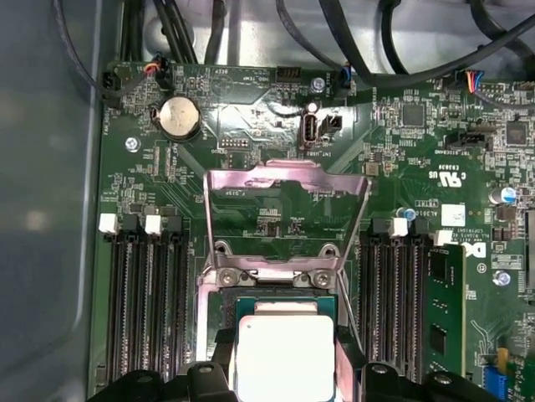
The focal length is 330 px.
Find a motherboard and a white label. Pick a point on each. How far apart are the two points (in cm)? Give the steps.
Motherboard: pixel (439, 268), depth ≈ 15.5 cm
White label: pixel (452, 213), depth ≈ 17.5 cm
Offset in the image plane ≈ 3.1 cm
Depth offset = 17.5 − 15.5 = 2.0 cm
Total distance = √(offset in the image plane² + depth offset²) = √(3.1² + 2.0²) = 3.7 cm
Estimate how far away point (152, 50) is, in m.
0.188
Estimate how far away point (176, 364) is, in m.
0.163
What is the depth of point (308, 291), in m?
0.162
